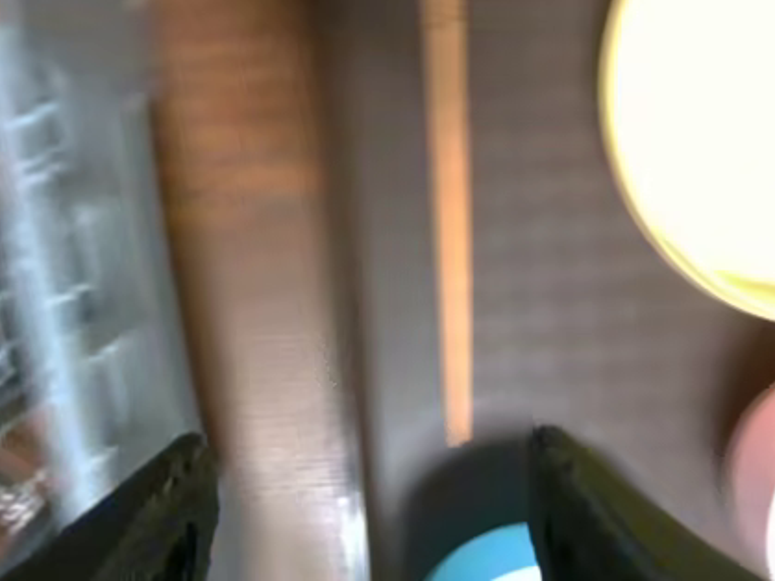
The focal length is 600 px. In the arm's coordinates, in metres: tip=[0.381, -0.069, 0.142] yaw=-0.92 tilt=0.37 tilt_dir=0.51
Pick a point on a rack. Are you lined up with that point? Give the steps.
Rack: pixel (41, 248)
Going straight down, the gripper lands at: (336, 300)
Gap right in the image ≈ -0.070 m
Gap up in the image ≈ 0.029 m
Image right, in the arm's axes = (cos(yaw), sin(yaw)) = (cos(-0.92), sin(-0.92)) = (0.606, -0.796)
Image up, in the arm's axes = (-sin(yaw), cos(yaw)) = (0.796, 0.606)
Move = gap right × image right + gap up × image up = -0.070 × (0.606, -0.796) + 0.029 × (0.796, 0.606) = (-0.019, 0.073) m
New position = tip + move = (0.381, -0.069) + (-0.019, 0.073) = (0.362, 0.004) m
Length of the move = √((-0.019)² + 0.073²) = 0.075 m
Lined up (within 0.02 m)? 0.075 ≥ 0.02, so no
